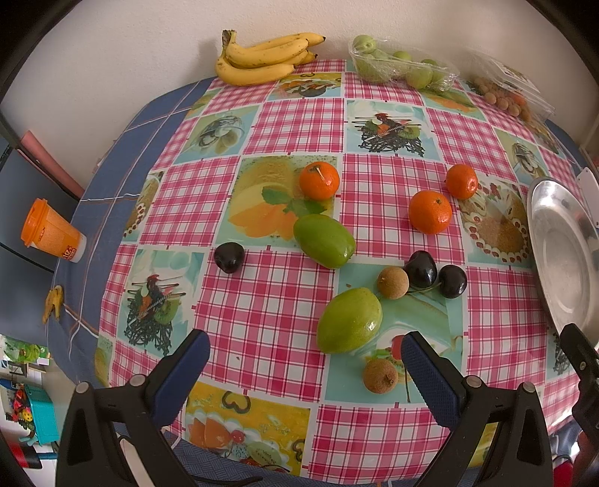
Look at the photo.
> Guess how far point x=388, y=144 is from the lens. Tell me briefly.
Roughly 22.8cm.
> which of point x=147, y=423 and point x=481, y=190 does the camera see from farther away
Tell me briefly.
It would be point x=481, y=190.
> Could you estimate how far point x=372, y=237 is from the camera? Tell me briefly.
Roughly 19.4cm from the viewpoint.
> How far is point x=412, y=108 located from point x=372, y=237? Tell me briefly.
Close to 22.6cm.
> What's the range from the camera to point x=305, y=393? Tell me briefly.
Its depth is about 15.7cm.
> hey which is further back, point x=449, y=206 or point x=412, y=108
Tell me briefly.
Looks like point x=412, y=108.
